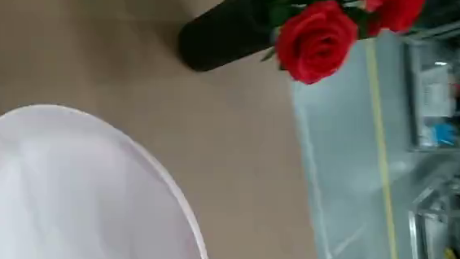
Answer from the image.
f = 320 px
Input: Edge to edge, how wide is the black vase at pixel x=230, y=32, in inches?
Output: 3.6 inches
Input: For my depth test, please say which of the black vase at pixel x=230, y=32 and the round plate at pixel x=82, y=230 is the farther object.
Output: The black vase
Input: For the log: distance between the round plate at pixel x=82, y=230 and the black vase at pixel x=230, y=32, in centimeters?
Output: 40.2 centimeters
